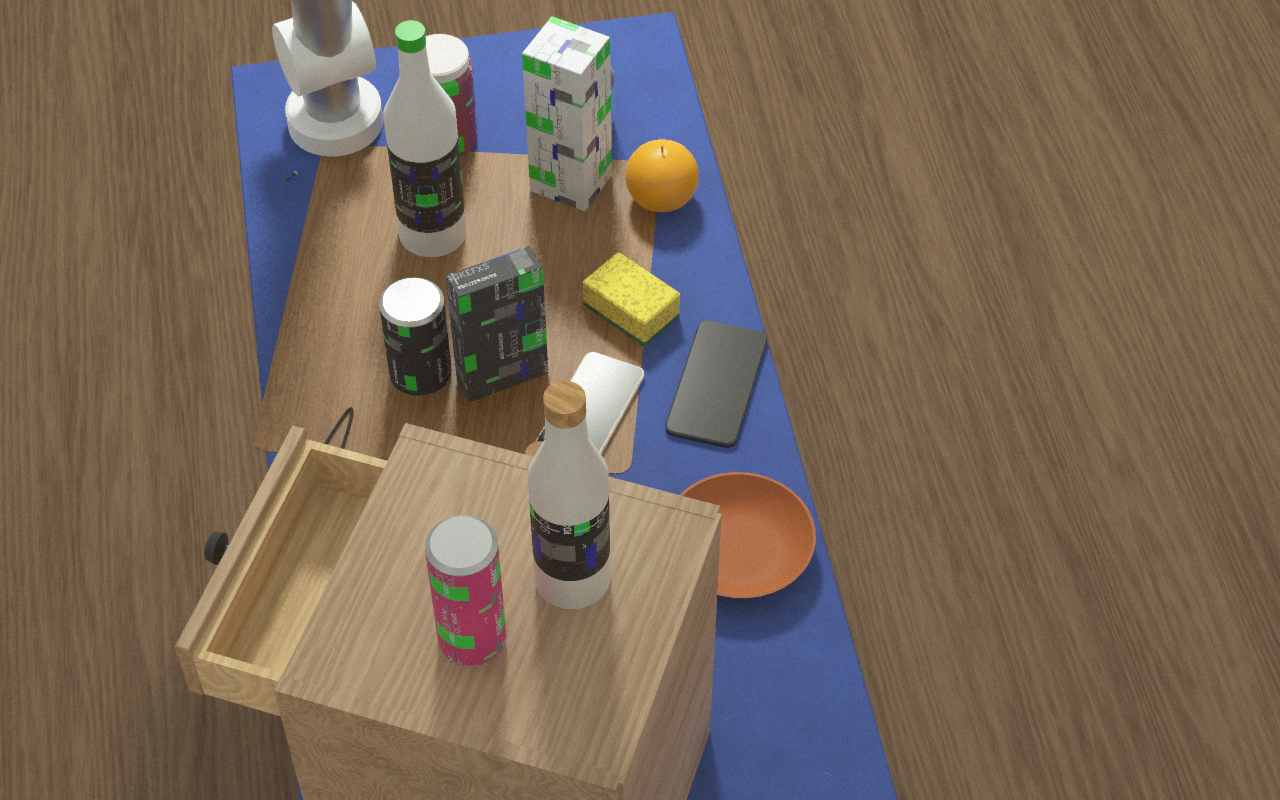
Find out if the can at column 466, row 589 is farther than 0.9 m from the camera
yes
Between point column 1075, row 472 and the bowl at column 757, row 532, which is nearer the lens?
the bowl at column 757, row 532
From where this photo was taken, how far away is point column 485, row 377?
about 2.22 m
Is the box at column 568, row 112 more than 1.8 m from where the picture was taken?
yes
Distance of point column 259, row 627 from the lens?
about 1.75 m
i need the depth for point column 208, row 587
about 1.70 m
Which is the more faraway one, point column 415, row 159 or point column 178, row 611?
point column 178, row 611
